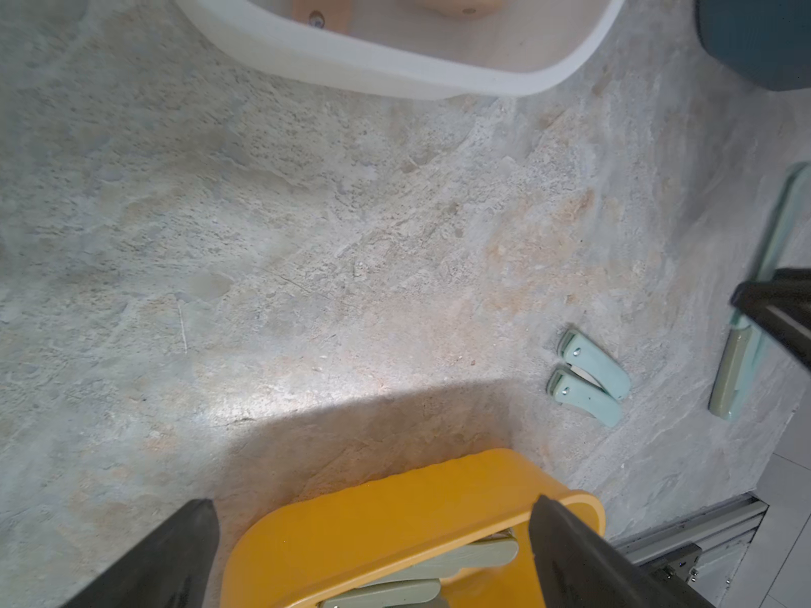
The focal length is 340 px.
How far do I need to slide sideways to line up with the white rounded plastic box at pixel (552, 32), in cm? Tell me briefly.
Close to 6.6 cm to the right.

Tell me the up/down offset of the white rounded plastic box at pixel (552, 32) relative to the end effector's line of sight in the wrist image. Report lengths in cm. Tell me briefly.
About 12.0 cm up.

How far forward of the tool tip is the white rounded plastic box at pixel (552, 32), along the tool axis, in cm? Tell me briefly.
About 9.6 cm along the axis.

